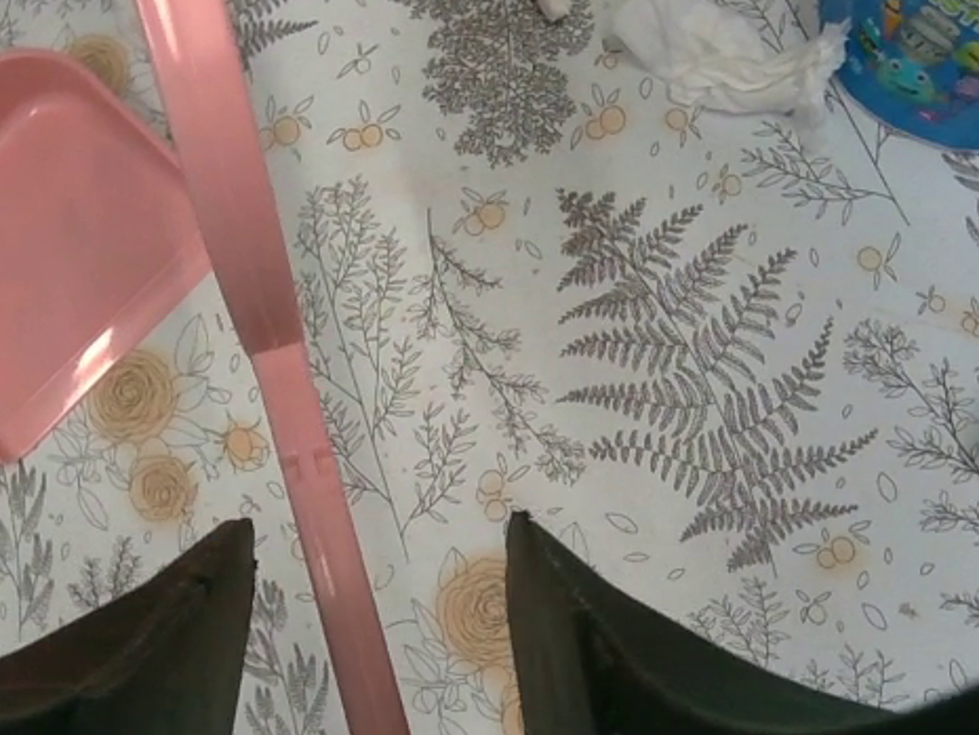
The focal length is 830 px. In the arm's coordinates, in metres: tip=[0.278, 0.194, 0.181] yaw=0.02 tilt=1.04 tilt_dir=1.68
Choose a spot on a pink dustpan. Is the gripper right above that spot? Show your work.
Pink dustpan: at (20, 239)
Where the gripper would land: (455, 552)
Gap right in the image ≈ -0.188 m
Gap up in the image ≈ 0.135 m
Image right, in the arm's axes = (cos(yaw), sin(yaw)) = (cos(0.02), sin(0.02)) = (1.000, 0.020)
Image up, in the arm's axes = (-sin(yaw), cos(yaw)) = (-0.020, 1.000)
Move = gap right × image right + gap up × image up = -0.188 × (1.000, 0.020) + 0.135 × (-0.020, 1.000) = (-0.191, 0.131) m
Goal = tip + move = (0.278, 0.194) + (-0.191, 0.131) = (0.087, 0.325) m
Length of the move = √((-0.191)² + 0.131²) = 0.232 m
Lined up (within 0.02 m)? 0.232 ≥ 0.02, so no
